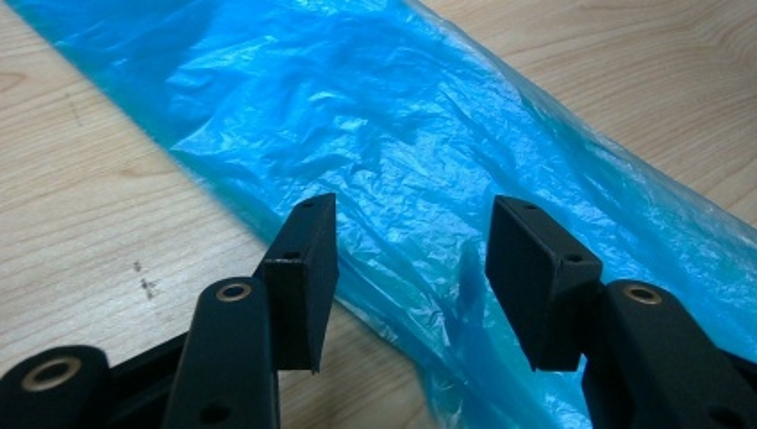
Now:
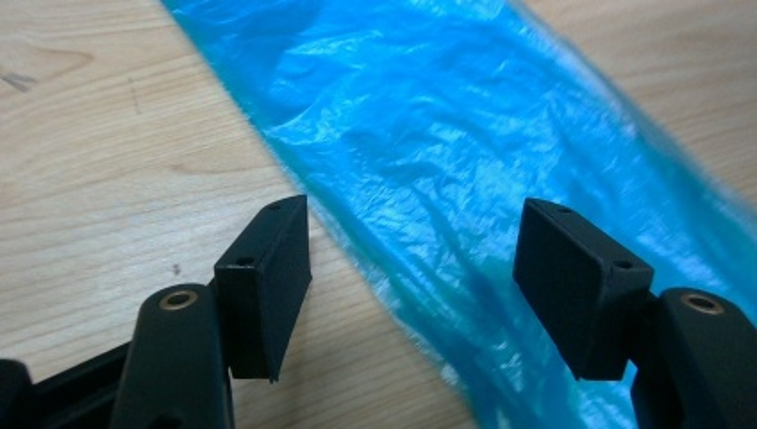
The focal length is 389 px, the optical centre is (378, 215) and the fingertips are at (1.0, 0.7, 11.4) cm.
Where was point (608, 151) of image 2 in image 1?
[500, 118]
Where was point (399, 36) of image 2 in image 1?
[293, 39]
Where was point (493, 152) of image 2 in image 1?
[394, 134]
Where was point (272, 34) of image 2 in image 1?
[163, 52]
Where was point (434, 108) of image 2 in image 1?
[335, 102]
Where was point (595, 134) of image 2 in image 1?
[486, 105]
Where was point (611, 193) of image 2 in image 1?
[508, 156]
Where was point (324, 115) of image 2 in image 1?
[227, 124]
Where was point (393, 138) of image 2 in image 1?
[299, 137]
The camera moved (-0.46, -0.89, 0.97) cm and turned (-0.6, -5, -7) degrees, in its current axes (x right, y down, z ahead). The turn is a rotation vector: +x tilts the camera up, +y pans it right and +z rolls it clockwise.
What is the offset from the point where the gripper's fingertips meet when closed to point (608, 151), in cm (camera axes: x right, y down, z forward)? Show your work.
Same point in image 1: (500, 118)
Lens distortion: too large to triangulate
Depth ≈ 13.6 cm
Right of the camera = (x - centre x) · depth / focal length = (608 - 378) · 13.6 / 389 = 8.0 cm
Down from the camera = (y - centre y) · depth / focal length = (151 - 215) · 13.6 / 389 = -2.2 cm
From the fingertips = (right, down, depth) - fingertips = (8.0, -2.2, 13.6) - (1.0, 0.7, 11.4) = (7.0, -2.9, 2.2) cm
If I closed now, would that point be between the fingertips? no
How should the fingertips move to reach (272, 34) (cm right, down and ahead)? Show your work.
Same point in image 1: (163, 52)
Lens distortion: too large to triangulate
Depth ≈ 14.0 cm
Right of the camera = (x - centre x) · depth / focal length = (272 - 378) · 14.0 / 389 = -3.8 cm
Down from the camera = (y - centre y) · depth / focal length = (34 - 215) · 14.0 / 389 = -6.5 cm
From the fingertips = (right, down, depth) - fingertips = (-3.8, -6.5, 14.0) - (1.0, 0.7, 11.4) = (-4.8, -7.2, 2.6) cm
If I closed now, would that point be between the fingertips? no
